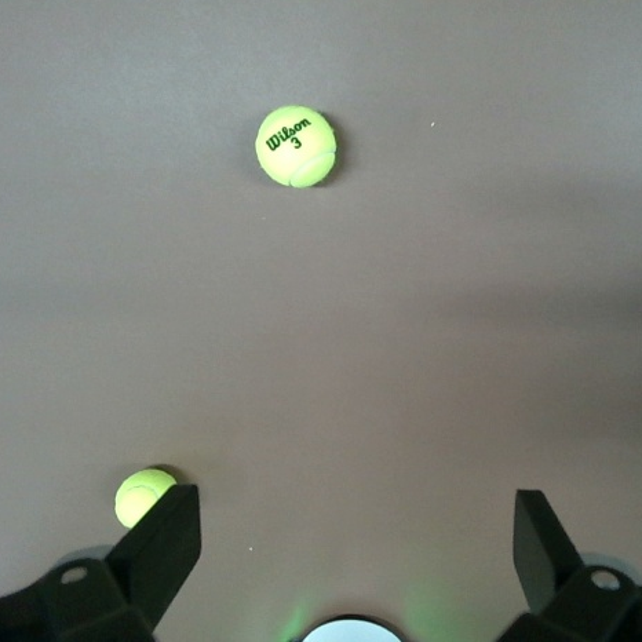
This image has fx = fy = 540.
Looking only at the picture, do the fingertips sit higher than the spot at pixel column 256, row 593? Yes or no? yes
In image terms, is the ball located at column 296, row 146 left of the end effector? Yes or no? yes
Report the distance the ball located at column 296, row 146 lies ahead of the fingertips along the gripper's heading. 11.7 in
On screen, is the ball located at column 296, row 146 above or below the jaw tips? above
